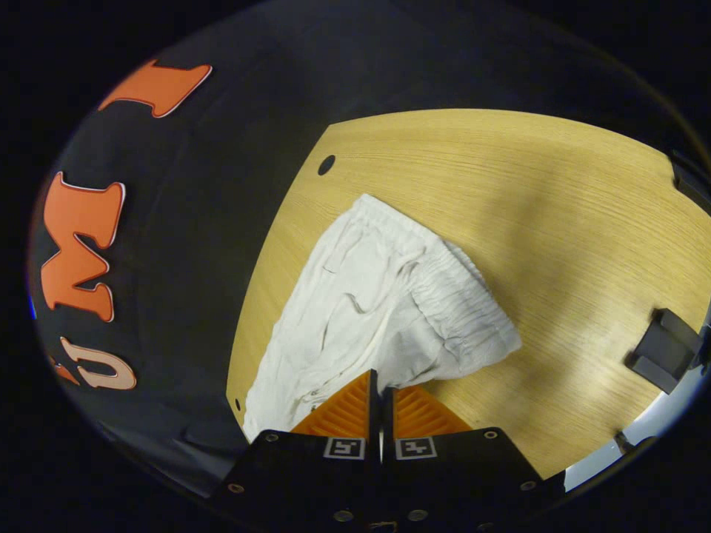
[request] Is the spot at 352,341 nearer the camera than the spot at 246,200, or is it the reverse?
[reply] the spot at 352,341
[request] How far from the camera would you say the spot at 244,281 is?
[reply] 617 mm
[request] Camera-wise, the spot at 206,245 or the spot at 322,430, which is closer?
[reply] the spot at 322,430
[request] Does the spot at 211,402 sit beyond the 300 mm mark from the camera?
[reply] yes
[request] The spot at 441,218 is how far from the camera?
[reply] 234 mm
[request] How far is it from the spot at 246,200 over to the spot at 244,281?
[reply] 251 mm
